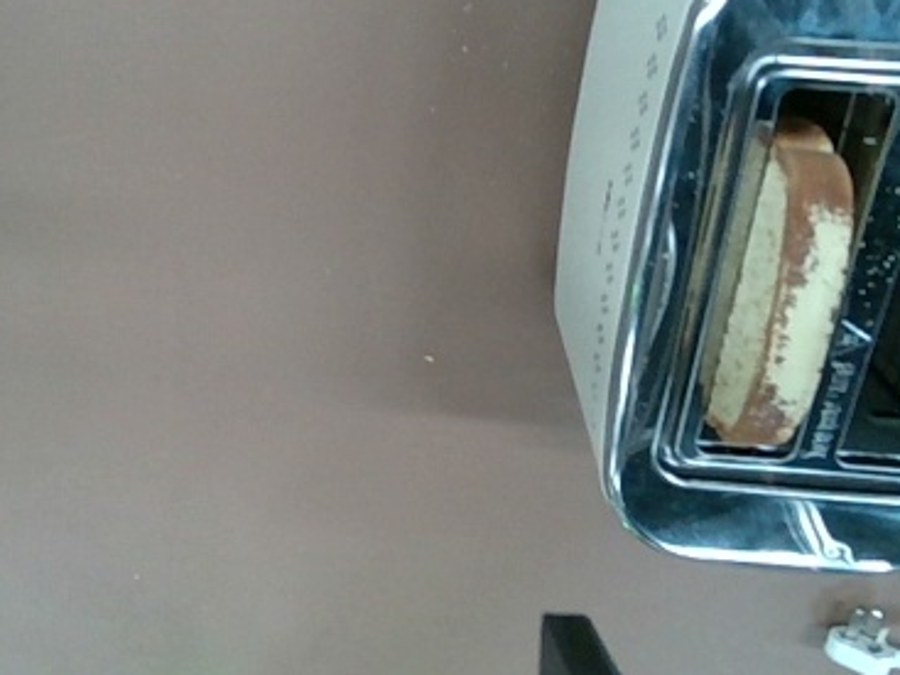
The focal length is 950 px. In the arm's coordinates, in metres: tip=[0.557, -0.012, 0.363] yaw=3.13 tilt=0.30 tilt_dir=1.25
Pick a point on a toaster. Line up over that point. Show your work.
Toaster: at (884, 526)
Spot straight below the gripper: (366, 131)
Error right in the picture ≈ 0.204 m
Error up in the picture ≈ -0.107 m
Picture right, in the arm's axes = (cos(yaw), sin(yaw)) = (cos(3.13), sin(3.13)) = (-1.000, 0.012)
Picture up, in the arm's axes = (-sin(yaw), cos(yaw)) = (-0.012, -1.000)
Move = error right × picture right + error up × picture up = 0.204 × (-1.000, 0.012) + (-0.107) × (-0.012, -1.000) = (-0.203, 0.109) m
Target = tip + move = (0.557, -0.012) + (-0.203, 0.109) = (0.354, 0.097) m
Distance to move = √((-0.203)² + 0.109²) = 0.230 m
Already lined up (within 0.02 m)? 0.230 ≥ 0.02, so no
